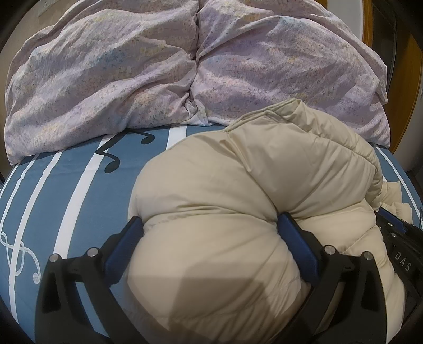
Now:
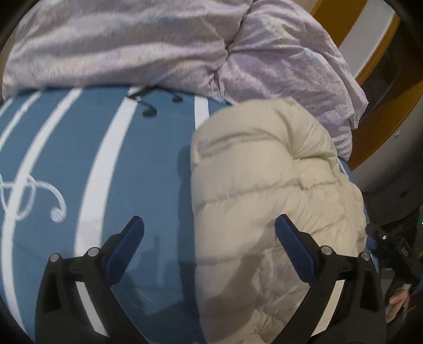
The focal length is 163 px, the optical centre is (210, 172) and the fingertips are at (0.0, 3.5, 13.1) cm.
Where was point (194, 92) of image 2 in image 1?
[169, 123]
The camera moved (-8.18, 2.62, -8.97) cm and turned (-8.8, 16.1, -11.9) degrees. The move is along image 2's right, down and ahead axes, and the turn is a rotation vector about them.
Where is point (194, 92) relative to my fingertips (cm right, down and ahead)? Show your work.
In image 1: (169, 123)
Lens distortion: small
With the camera's turn undone = (169, 123) rotated by (8.8, -16.1, 11.9) degrees = (127, 72)
Shift in x = 127 - 194 = -67 px
Pixels from centre = 127 - 210 = -83 px
Depth = (focal length × move right - pixels from centre × move ahead) / shift = (163 × (-8.18) - (-83) × (-8.97)) / (-67) = (-1333.34 - 744.51) / (-67) = -2077.85 / (-67) = 31.0 cm
Right of the camera ≈ -3.3 cm
Down from the camera ≈ -16.7 cm
From the fingertips = (right, down, depth) - fingertips = (-3.3, -16.7, 31.0) - (0.0, 3.5, 13.1) = (-3.3, -20.2, 17.9) cm
Would closing now pinch that exact spot? no
